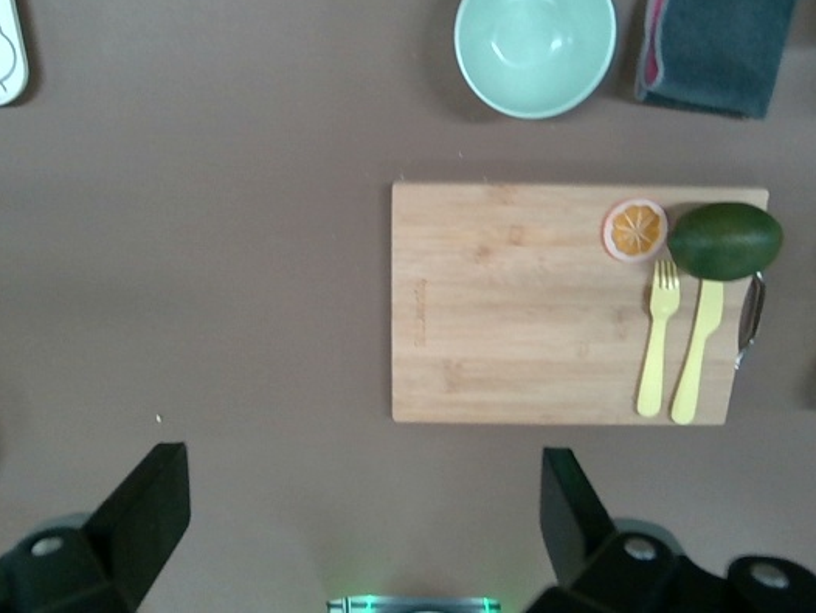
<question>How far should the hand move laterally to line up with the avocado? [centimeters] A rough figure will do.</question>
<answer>right 26</answer>
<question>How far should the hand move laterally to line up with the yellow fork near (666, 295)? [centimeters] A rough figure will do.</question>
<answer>right 24</answer>
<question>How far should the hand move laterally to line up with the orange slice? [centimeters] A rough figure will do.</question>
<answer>right 21</answer>
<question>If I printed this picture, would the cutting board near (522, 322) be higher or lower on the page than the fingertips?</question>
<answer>higher</answer>
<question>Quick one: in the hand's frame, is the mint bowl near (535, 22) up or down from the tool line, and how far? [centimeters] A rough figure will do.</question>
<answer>up 20</answer>
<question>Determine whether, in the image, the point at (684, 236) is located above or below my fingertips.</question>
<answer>above</answer>
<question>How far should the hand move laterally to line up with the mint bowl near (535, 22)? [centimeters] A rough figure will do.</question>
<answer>right 12</answer>
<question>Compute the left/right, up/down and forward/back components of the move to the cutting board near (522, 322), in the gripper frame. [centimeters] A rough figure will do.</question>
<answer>right 12, down 6 and forward 39</answer>
